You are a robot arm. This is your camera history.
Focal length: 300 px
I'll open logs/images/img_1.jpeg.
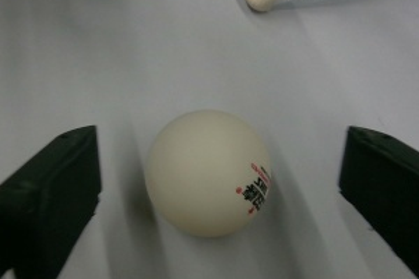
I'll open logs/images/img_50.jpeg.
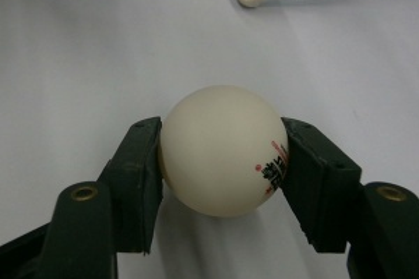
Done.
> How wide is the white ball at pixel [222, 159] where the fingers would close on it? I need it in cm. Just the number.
3.2
